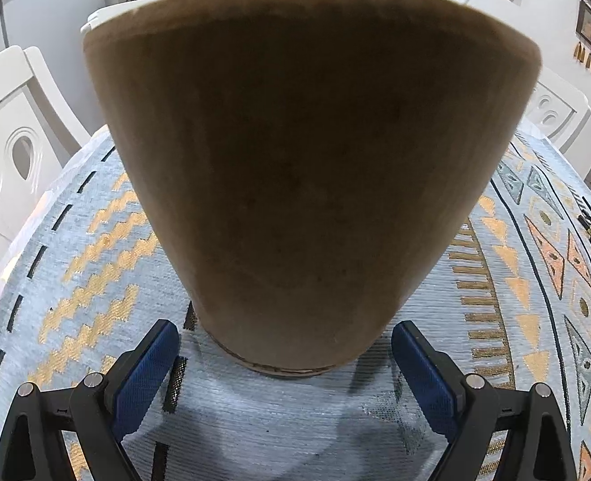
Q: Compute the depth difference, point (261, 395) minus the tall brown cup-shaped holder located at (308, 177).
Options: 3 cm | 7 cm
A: 7 cm
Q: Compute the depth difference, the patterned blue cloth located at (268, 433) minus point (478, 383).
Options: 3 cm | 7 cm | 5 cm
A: 3 cm
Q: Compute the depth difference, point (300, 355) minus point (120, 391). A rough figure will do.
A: 3 cm.
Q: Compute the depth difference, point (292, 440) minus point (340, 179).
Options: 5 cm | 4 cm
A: 5 cm
